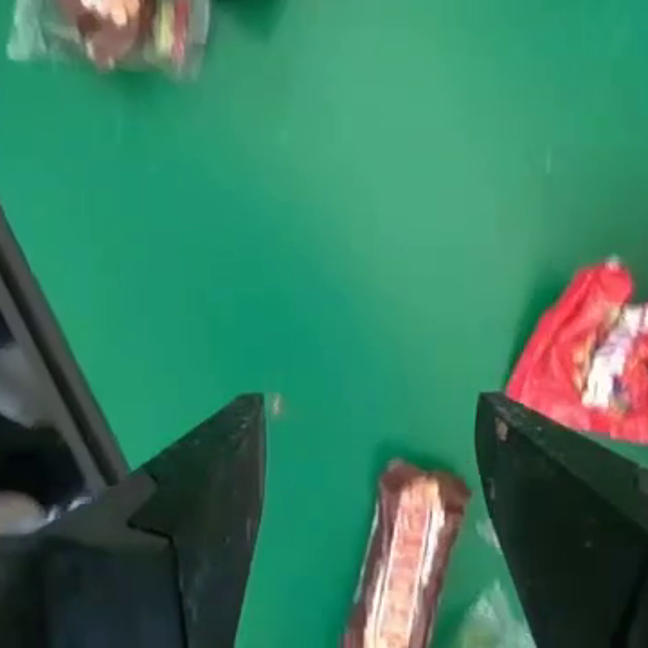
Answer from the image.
After a horizontal flip of the image, would the red packet seen at 587,378 sit on the right side of the dark brown-red candy bar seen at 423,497? no
Which image direction, left or right, takes a centred tool toward the dark brown-red candy bar? right
With y growing downward, would a filter keeping objects whose y is greater than the y of the red packet seen at 587,378 keep the dark brown-red candy bar? yes
